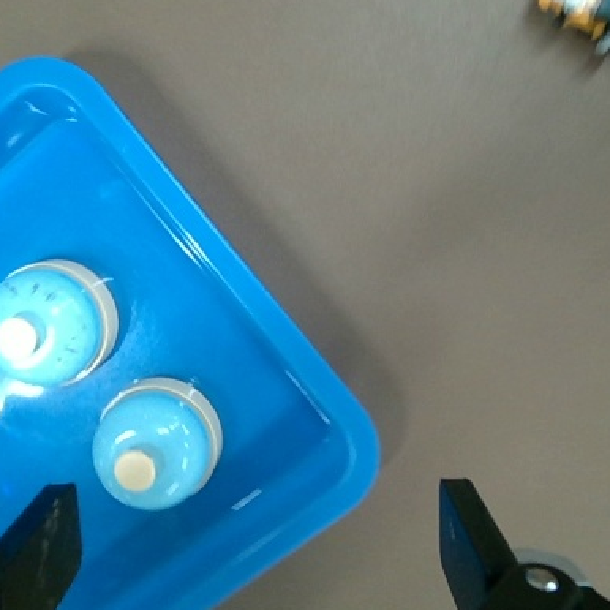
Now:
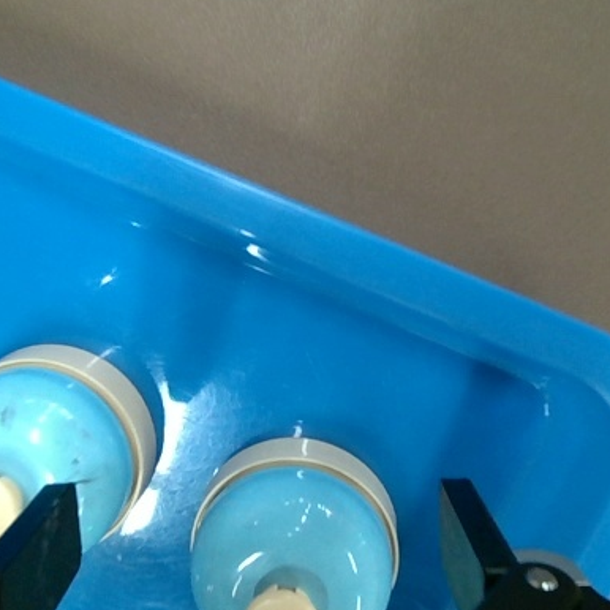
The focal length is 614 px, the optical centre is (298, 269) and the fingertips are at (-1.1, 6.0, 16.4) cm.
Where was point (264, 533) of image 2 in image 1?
[147, 423]
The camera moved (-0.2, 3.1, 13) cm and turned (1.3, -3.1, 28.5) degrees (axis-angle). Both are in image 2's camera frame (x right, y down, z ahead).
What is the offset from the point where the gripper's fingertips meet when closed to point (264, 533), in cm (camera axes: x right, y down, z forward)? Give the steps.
In image 1: (147, 423)
Lens distortion: small
Without the rotation = (147, 423) rotated by (-1.3, 3.1, -28.5) degrees = (274, 481)
Disparity in y = 481 - 533 = -52 px
Pixels from centre = 481 - 269 = 212 px
Depth = (focal length × move down - pixels from centre × move ahead) / disparity = (614 × 3.1 - 212 × 13) / (-52) = (1903.4 - 2756) / (-52) = -852.6 / (-52) = 16.4 cm
Right of the camera = (x - centre x) × depth / focal length = (264 - 298) × 16.4 / 614 = -0.9 cm
Down from the camera = (y - centre y) × depth / focal length = (533 - 269) × 16.4 / 614 = 7.1 cm
From the fingertips = (right, down, depth) - fingertips = (-0.9, 7.1, 16.4) - (-1.1, 6.0, 16.4) = (0.2, 1.1, 0.0) cm
Between the fingers? maybe
